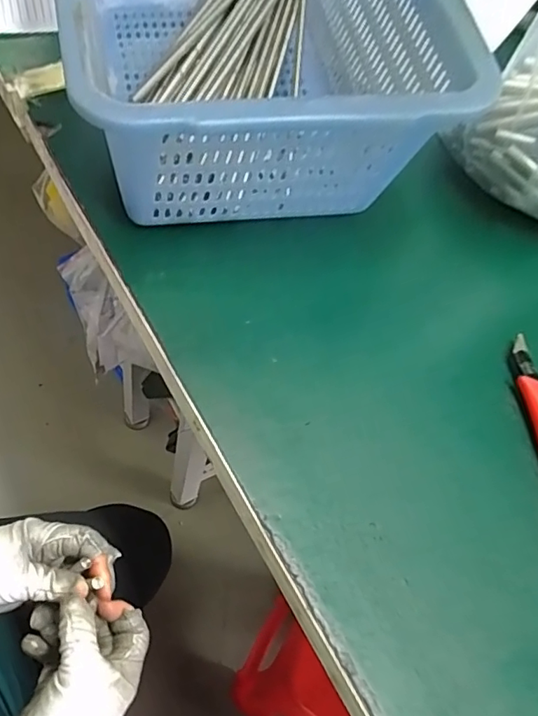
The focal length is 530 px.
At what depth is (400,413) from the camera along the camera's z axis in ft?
1.140

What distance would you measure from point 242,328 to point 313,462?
0.098m

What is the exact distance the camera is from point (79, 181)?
0.391m

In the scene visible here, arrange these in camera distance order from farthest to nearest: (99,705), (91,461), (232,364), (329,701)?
(91,461) > (329,701) > (232,364) > (99,705)

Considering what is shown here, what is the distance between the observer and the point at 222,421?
30.5cm

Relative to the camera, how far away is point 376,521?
0.968 ft

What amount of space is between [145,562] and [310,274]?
500 mm

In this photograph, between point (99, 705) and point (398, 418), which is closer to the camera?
point (99, 705)

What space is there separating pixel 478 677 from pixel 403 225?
304mm

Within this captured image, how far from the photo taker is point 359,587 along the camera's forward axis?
0.882 ft

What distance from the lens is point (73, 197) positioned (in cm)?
39.2

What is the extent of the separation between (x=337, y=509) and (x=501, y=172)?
27.9 centimetres

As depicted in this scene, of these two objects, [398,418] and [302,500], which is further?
[398,418]

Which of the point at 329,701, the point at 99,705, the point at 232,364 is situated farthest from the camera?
the point at 329,701

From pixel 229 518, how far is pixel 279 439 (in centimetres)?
79.4

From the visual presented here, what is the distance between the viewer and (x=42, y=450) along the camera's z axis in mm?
1133

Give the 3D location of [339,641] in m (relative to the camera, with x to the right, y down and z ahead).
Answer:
(0.036, 0.143, 0.248)

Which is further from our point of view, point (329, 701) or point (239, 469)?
point (329, 701)

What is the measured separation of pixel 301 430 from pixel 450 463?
90 mm

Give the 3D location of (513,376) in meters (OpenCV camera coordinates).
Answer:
(0.145, 0.022, 0.376)

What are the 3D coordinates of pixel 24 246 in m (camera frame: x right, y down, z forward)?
(-0.761, -0.321, 1.647)

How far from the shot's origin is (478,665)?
0.260 meters

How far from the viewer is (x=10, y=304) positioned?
1650mm
